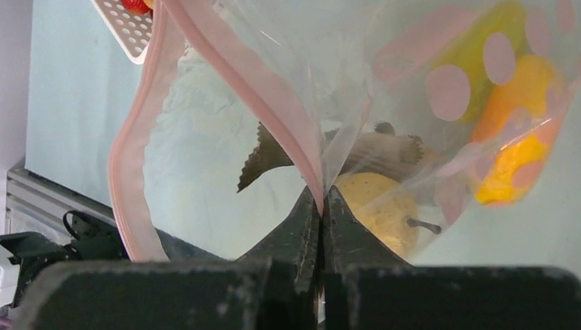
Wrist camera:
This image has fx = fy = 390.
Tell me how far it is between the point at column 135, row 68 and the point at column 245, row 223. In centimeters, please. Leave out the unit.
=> 26.8
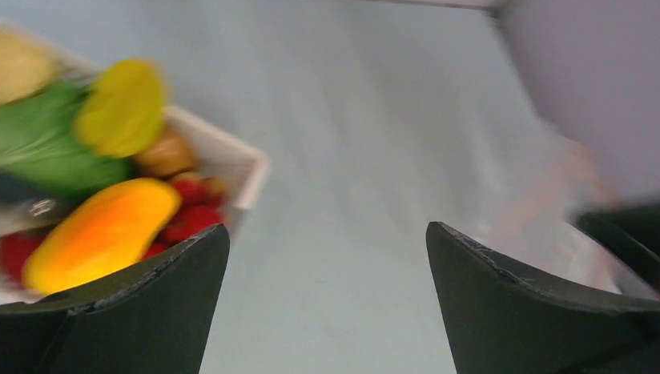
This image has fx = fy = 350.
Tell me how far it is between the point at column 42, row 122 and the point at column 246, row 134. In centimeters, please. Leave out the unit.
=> 21.9
